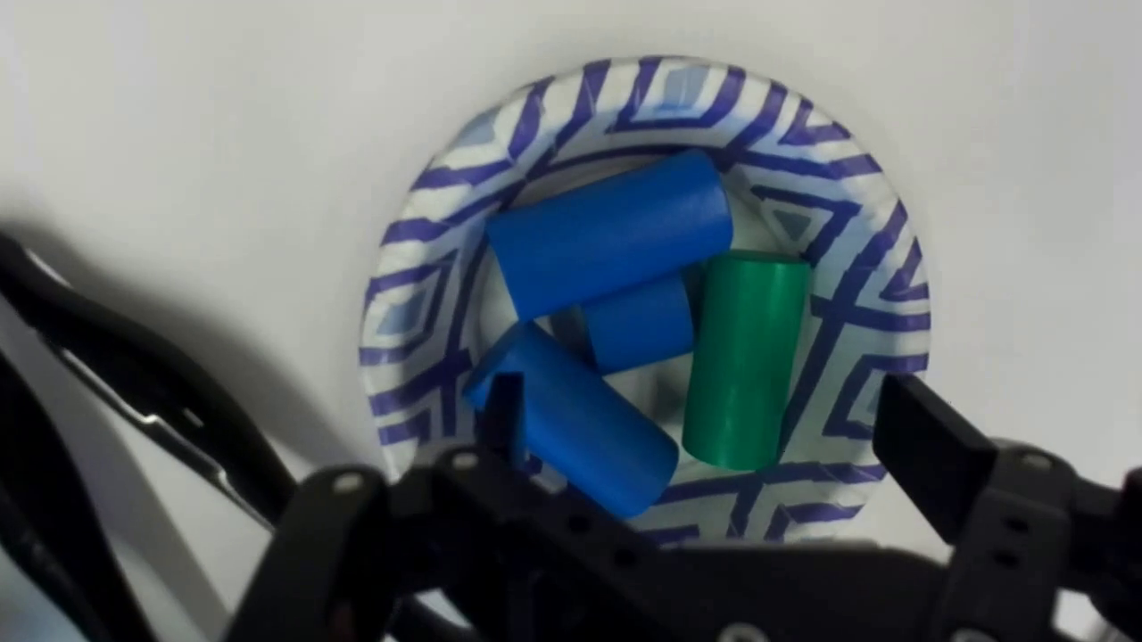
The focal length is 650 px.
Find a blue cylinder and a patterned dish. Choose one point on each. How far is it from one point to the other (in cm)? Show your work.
Blue cylinder: at (583, 423), depth: about 17.9 cm
Patterned dish: at (685, 94), depth: about 15.5 cm
Gap in the image plane: about 8.5 cm
Depth gap = 17.9 - 15.5 = 2.4 cm
Straight-line distance = sqrt(gap in the image plane^2 + depth gap^2) = sqrt(8.5^2 + 2.4^2) = 8.8 cm
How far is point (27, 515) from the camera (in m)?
0.178
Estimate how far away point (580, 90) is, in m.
0.153
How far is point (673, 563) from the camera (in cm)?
8.4
